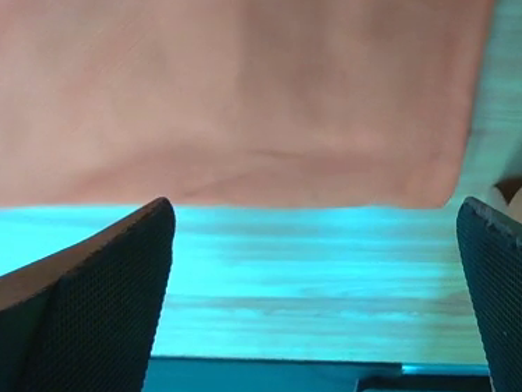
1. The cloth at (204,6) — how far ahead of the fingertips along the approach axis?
About 0.058 m, forward only.
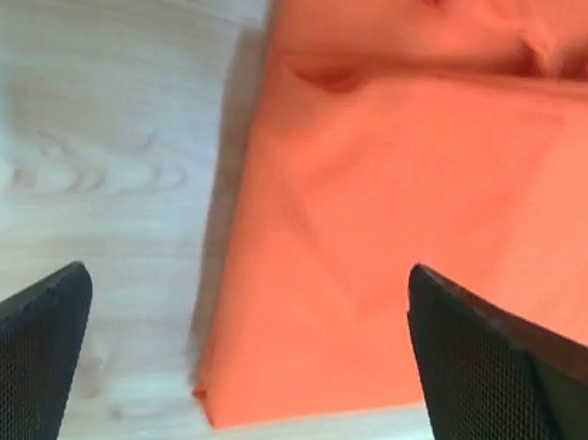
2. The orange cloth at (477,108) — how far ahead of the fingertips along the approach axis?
About 0.079 m, forward only.
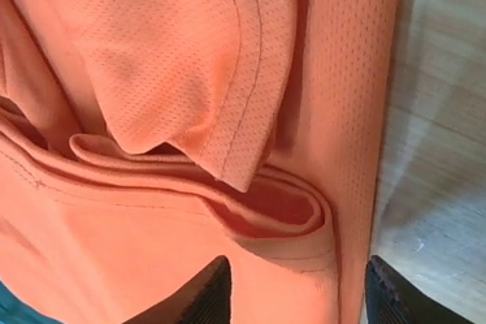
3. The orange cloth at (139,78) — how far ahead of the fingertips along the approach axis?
About 0.023 m, forward only.
